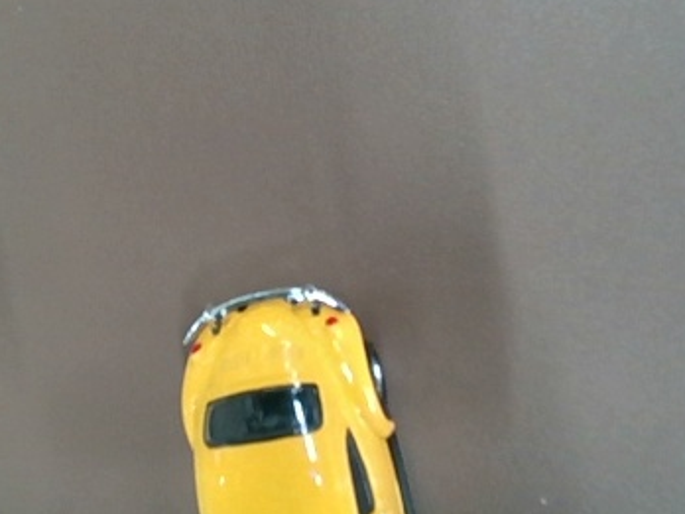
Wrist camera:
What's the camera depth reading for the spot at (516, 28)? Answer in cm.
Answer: 17.2 centimeters.
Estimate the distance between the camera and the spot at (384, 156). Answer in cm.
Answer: 17.8 centimeters.
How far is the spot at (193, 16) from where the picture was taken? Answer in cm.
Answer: 18.1 centimeters.
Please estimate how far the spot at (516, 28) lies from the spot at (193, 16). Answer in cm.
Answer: 7.4 centimeters.
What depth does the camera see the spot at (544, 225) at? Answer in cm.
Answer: 17.5 centimeters.
